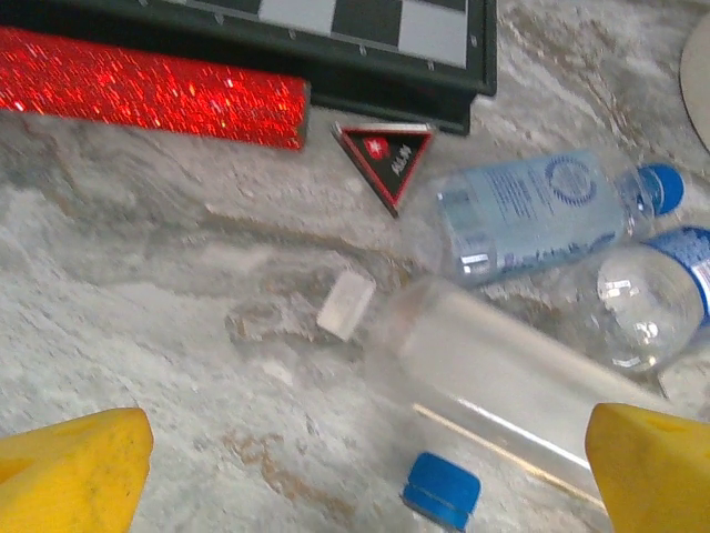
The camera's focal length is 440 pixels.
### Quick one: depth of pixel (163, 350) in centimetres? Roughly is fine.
21

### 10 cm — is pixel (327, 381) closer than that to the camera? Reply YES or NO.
NO

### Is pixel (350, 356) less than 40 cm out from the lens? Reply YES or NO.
YES

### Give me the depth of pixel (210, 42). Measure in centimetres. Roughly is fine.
23

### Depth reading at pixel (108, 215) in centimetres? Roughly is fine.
23

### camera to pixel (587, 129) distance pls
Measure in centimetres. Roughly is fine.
31

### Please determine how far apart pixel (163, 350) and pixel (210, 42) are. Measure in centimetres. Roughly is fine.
16

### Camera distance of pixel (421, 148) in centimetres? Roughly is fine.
27

